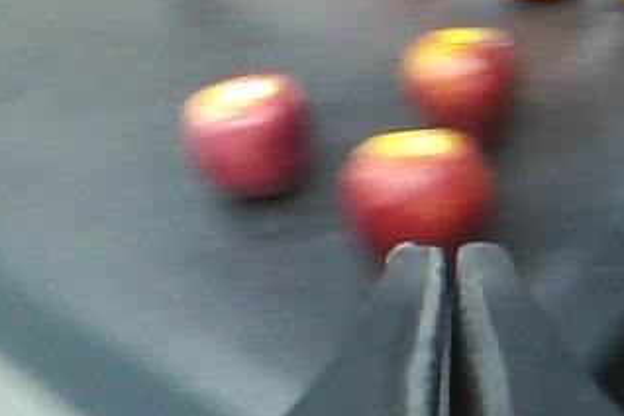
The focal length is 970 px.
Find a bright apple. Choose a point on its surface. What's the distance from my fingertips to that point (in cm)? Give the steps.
Where the fingertips would meet: pixel (445, 319), depth: about 12.0 cm
Bright apple: pixel (418, 185), depth: about 51.6 cm
Forward = object depth - fingertip depth = 51.6 - 12.0 = 39.6 cm
Right of the fingertips: about -1.4 cm
Down from the fingertips: about 2.8 cm
Distance = sqrt(forward^2 + right^2 + down^2) = sqrt(39.6^2 + (-1.4)^2 + 2.8^2) = 39.7 cm
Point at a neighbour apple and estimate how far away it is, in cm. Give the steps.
Position in the image: (244, 124)
Edge pixels: (242, 76), (250, 198)
Span in the image = sqrt((250 - 242)^2 + (198 - 76)^2) = 122 px
True span: about 8.1 cm
Depth = focal length * true span / span in the image = 970 * 8.1 / 122 = 64.4 cm
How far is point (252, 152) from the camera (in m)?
0.618
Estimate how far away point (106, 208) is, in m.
0.669
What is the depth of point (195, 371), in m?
0.412
